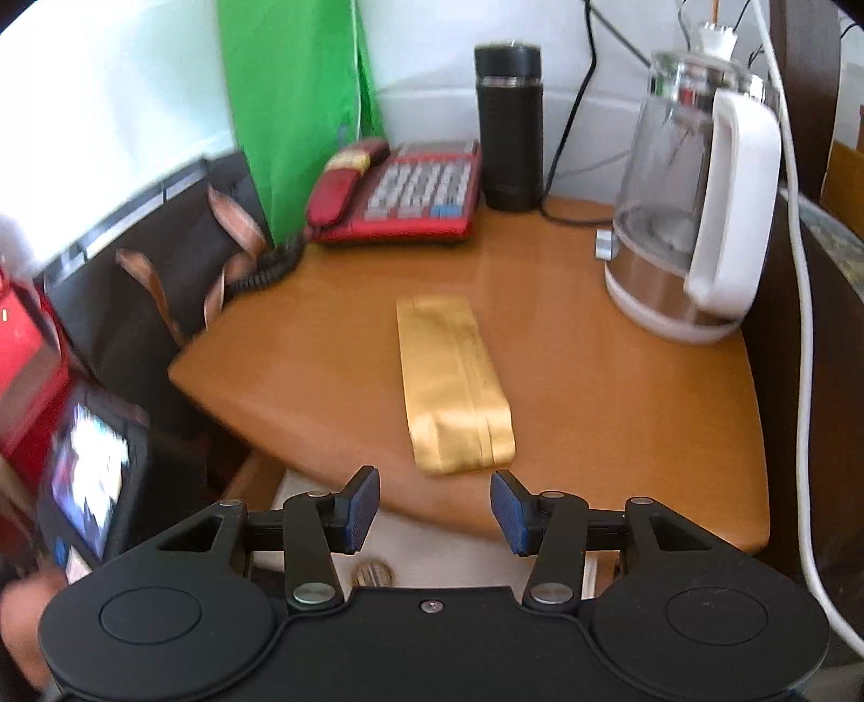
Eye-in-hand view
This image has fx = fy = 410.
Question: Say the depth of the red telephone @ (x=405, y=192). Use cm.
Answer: 38.0 centimetres

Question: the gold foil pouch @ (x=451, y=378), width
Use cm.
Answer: 5.4 centimetres

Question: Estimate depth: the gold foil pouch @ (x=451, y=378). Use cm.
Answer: 23.1 centimetres

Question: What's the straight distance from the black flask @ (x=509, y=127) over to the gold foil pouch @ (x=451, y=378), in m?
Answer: 0.286 metres

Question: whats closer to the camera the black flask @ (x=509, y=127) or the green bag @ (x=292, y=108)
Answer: The black flask

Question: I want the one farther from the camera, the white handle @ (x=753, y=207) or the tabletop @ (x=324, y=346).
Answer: The tabletop

